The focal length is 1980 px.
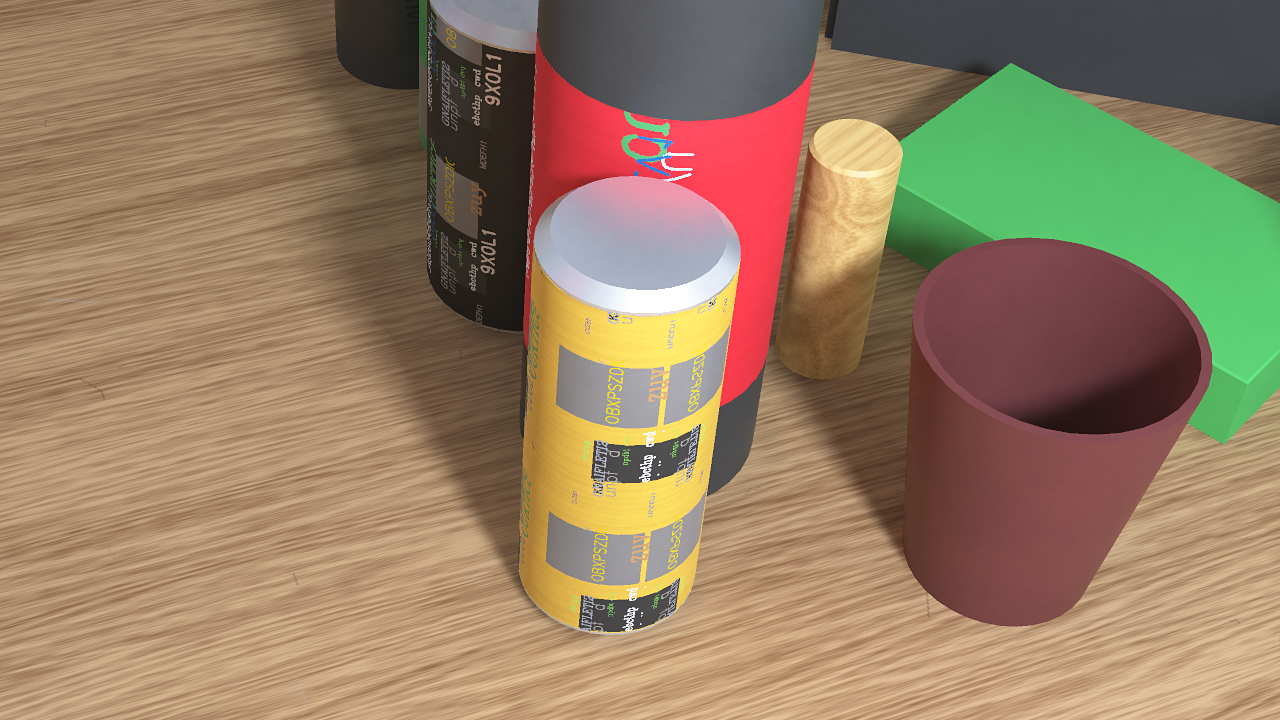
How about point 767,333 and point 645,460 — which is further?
point 767,333

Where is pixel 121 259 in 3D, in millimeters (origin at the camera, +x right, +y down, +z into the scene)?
(-178, -35, 682)

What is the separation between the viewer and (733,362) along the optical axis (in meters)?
0.584

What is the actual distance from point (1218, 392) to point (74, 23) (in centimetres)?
45.5

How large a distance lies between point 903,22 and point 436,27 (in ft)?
0.838

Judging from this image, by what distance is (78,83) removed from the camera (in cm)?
75.2

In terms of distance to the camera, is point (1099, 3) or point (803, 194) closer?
point (803, 194)

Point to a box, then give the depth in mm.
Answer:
(1109, 202), 698 mm

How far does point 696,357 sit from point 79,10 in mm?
392

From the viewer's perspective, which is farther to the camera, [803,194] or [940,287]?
[803,194]

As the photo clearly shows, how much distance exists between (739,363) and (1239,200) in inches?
8.87

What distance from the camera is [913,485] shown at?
580 mm

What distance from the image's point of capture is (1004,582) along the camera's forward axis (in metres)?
0.575

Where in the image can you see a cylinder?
[837, 247]

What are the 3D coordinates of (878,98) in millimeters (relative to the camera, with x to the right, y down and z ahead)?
(94, -103, 783)

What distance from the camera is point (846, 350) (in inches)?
25.80

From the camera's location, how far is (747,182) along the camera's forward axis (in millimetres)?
534

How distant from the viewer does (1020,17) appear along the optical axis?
0.779 metres

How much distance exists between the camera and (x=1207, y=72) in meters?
0.780
